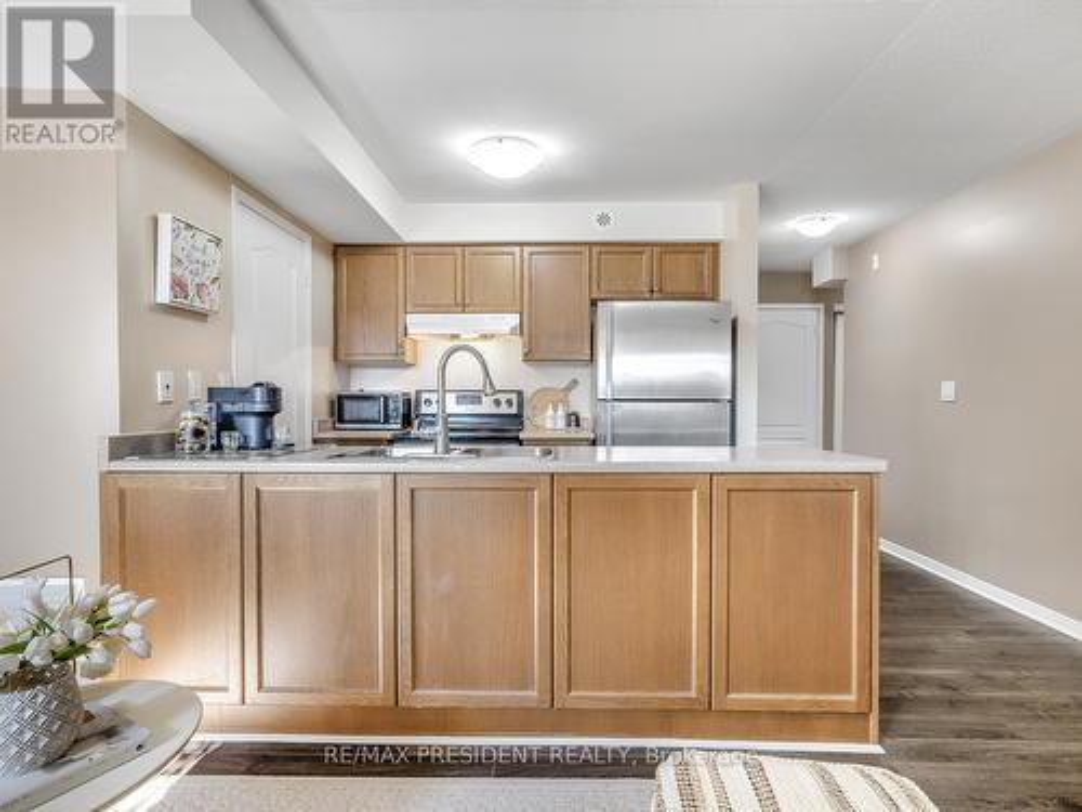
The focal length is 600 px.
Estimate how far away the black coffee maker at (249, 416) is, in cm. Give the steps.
Edge pixels: (207, 411), (281, 411)
True size ~ 28.8 cm
Size in the image = 281 - 207 = 74 px
Depth = focal length * true size / size in the image = 600 * 28.8 / 74 = 233.5 cm
